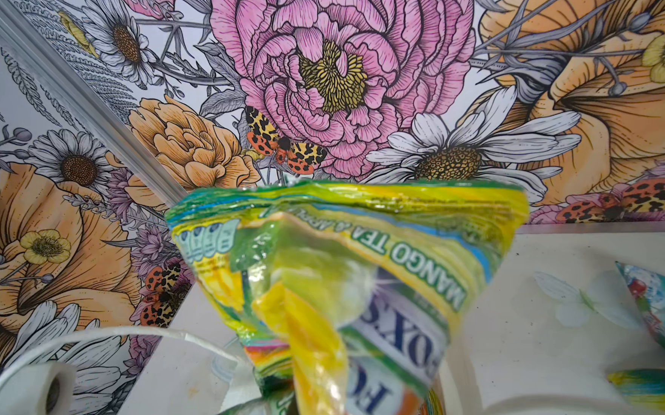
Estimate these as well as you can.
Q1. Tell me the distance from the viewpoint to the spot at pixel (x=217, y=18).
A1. Close to 14.5 inches.

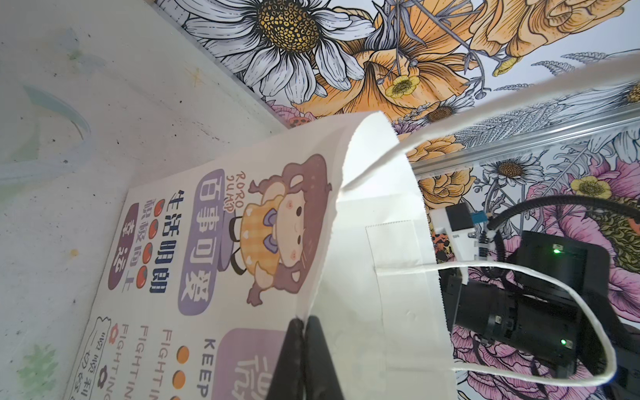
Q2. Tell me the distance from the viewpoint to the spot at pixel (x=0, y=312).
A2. Close to 7.1 inches.

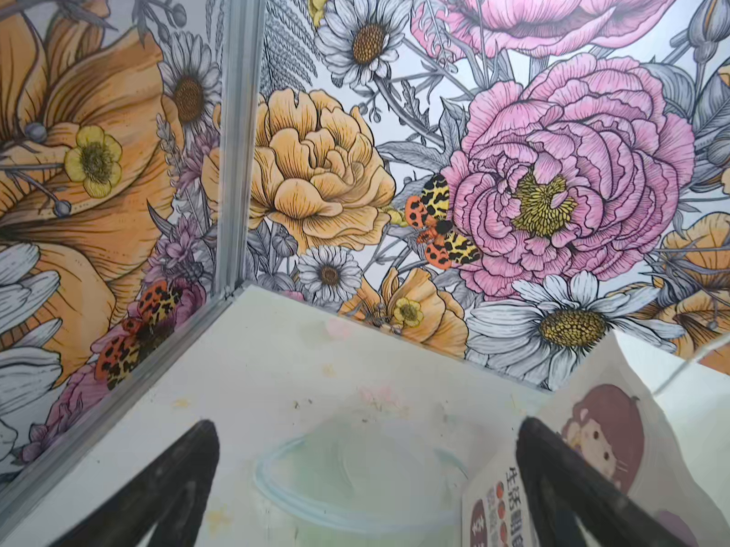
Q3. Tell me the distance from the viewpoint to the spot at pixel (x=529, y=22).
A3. Close to 14.9 inches.

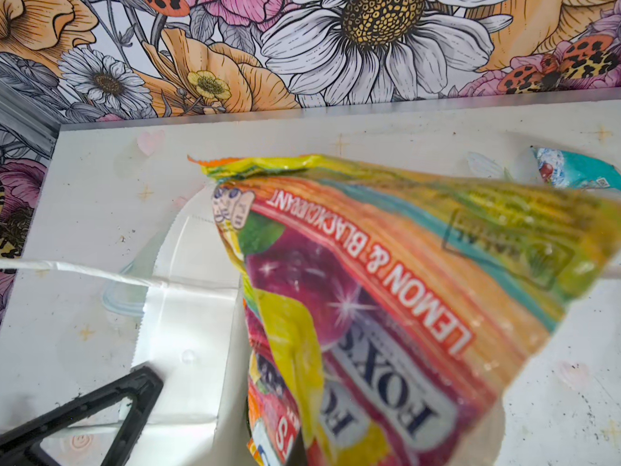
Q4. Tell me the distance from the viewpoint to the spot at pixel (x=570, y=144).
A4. Close to 16.6 inches.

